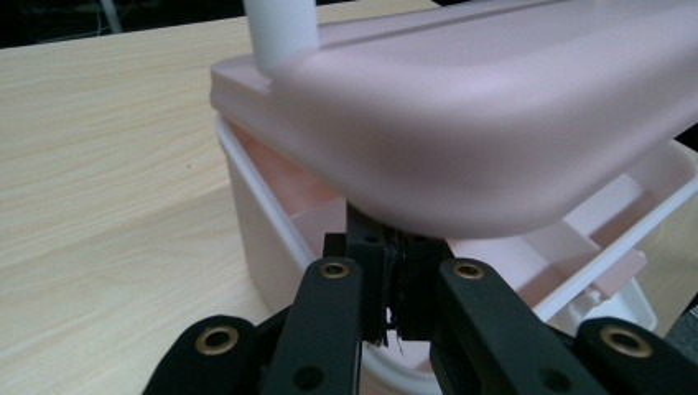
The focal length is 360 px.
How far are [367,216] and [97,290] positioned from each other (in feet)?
0.757

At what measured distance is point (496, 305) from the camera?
0.062m

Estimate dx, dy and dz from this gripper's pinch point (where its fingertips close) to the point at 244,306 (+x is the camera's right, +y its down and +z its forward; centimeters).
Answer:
(-8.0, 6.6, 12.8)

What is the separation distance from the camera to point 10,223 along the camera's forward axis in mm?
260

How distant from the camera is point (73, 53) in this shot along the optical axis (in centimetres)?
41.3

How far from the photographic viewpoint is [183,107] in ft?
1.221

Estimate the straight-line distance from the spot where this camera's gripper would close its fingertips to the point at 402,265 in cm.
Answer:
3.2

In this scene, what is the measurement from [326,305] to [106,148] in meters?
0.341

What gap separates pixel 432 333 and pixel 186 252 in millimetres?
229

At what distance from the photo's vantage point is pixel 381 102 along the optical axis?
7.9cm

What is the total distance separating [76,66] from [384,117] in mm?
464

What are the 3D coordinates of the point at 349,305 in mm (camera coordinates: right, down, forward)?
(0, 19, 63)

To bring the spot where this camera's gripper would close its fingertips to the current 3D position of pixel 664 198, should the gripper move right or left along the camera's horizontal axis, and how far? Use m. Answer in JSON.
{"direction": "right", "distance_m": 0.171}

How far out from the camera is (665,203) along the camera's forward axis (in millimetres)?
170

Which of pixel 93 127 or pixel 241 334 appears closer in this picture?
pixel 241 334

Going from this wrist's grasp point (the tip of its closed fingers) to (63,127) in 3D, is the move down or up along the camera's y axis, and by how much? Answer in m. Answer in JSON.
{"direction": "up", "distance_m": 0.073}

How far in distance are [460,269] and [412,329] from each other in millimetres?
19

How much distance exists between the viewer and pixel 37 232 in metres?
0.257

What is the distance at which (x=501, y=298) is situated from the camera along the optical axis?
0.212 ft

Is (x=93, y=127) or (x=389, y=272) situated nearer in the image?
(x=389, y=272)

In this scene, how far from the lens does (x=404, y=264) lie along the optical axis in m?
0.082

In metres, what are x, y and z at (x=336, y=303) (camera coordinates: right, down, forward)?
(-0.002, 0.019, 0.063)

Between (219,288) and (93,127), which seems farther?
(93,127)

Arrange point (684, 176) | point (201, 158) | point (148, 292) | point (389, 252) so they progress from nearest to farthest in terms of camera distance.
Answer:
point (389, 252)
point (684, 176)
point (148, 292)
point (201, 158)

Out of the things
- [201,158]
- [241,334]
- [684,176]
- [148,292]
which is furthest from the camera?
[201,158]

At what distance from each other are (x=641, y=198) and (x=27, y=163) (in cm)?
45.4

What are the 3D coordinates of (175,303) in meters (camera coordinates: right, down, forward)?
(-0.116, 0.071, 0.237)
